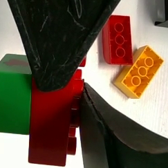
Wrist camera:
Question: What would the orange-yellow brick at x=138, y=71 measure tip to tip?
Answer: ~2.7in

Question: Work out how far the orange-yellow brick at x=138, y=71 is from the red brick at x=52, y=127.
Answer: ~9.5in

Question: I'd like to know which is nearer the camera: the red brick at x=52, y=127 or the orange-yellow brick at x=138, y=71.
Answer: The red brick

